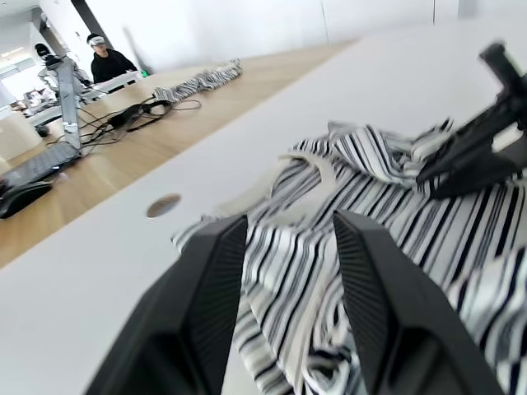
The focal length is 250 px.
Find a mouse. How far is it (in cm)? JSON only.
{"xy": [17, 197], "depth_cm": 49.8}
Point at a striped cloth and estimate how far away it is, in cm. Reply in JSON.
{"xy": [293, 337], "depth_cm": 15.3}
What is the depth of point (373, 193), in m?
0.23
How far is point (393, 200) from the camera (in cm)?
22.0
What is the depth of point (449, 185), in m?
0.19
